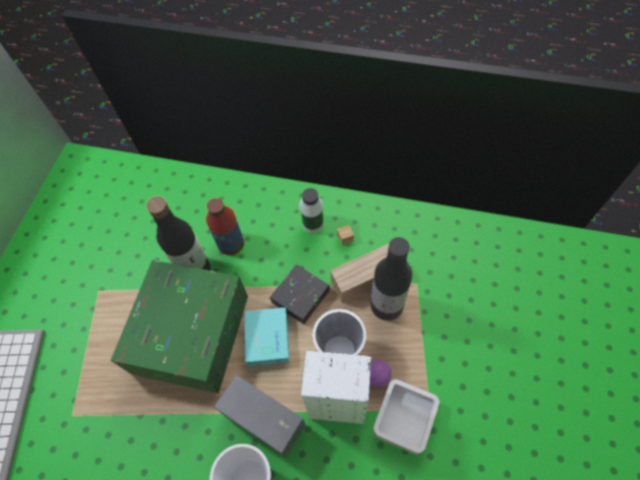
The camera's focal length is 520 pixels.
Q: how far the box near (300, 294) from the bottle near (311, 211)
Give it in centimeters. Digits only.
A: 15.2
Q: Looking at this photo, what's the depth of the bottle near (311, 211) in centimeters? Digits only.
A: 93.7
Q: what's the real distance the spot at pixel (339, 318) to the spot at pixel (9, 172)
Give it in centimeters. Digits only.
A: 68.9
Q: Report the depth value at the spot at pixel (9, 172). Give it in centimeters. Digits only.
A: 99.0
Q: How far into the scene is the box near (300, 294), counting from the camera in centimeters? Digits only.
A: 91.5
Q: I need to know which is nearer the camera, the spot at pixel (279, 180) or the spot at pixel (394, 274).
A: spot at pixel (394, 274)
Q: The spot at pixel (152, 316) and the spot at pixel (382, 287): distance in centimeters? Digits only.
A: 37.3
